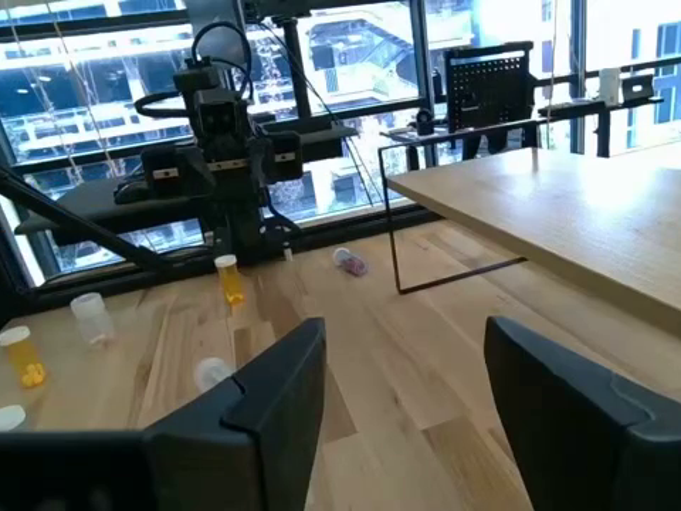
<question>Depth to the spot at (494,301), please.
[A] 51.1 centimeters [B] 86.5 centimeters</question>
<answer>[A] 51.1 centimeters</answer>
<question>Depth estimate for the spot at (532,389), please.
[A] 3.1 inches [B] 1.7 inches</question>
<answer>[A] 3.1 inches</answer>
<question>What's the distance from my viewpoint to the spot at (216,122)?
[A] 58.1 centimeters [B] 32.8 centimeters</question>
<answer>[A] 58.1 centimeters</answer>
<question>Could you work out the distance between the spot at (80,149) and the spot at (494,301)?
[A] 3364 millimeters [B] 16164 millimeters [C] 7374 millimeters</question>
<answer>[A] 3364 millimeters</answer>
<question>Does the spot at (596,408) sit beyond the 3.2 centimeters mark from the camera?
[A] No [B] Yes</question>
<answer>[B] Yes</answer>
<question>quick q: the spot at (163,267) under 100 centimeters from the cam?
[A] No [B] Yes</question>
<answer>[B] Yes</answer>
